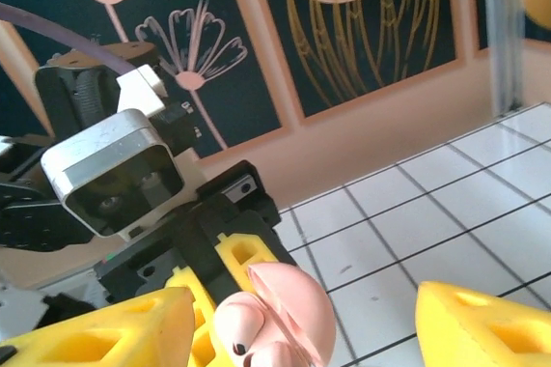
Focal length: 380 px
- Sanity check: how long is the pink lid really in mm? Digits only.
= 37
